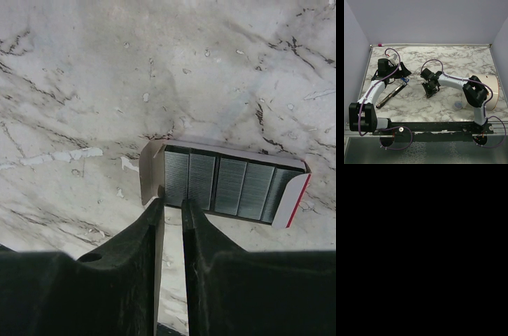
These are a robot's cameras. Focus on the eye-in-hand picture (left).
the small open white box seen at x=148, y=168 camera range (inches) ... 5.9
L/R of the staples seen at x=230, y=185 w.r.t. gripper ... right
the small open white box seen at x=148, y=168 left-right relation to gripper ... left
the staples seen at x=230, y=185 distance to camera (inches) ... 5.4
